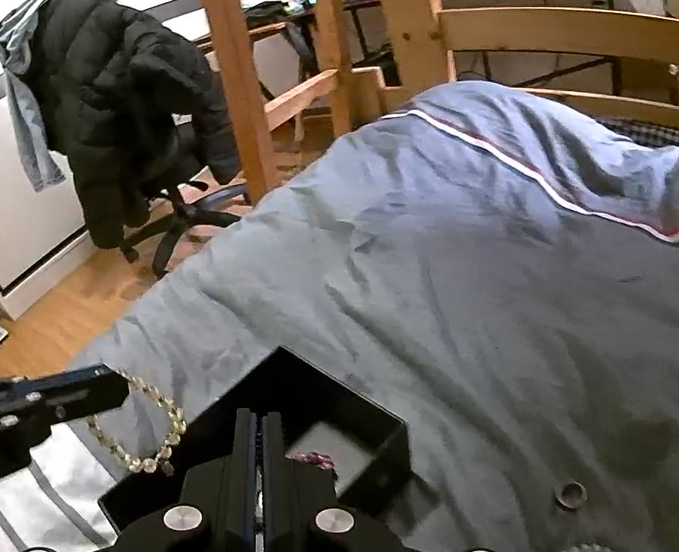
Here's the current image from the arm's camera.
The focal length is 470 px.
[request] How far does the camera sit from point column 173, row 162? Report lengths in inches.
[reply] Approximately 55.0 in.
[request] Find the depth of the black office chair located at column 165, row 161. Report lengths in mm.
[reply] It's about 1365 mm away.
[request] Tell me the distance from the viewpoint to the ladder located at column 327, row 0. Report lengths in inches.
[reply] The camera is 28.8 in from the ladder located at column 327, row 0.
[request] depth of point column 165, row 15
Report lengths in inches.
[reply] 83.4 in or so.
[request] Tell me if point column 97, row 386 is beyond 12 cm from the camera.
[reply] yes
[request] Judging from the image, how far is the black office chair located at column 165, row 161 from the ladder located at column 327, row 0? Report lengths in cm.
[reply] About 83.3 cm, straight-line.
